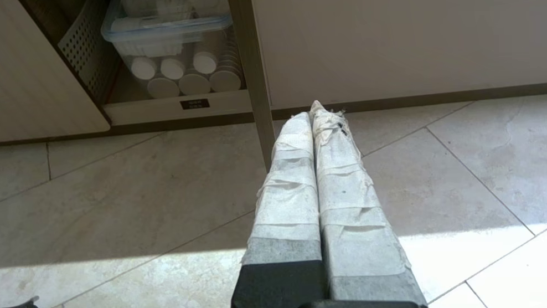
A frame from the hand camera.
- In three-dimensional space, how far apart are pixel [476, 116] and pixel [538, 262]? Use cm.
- 37.9 cm.
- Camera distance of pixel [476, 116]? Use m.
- 0.896 m.
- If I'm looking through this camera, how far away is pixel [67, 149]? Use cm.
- 98.3 cm.
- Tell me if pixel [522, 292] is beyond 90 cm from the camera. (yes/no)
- No.
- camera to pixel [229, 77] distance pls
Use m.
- 0.875 m.
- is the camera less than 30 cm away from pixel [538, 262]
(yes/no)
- No.
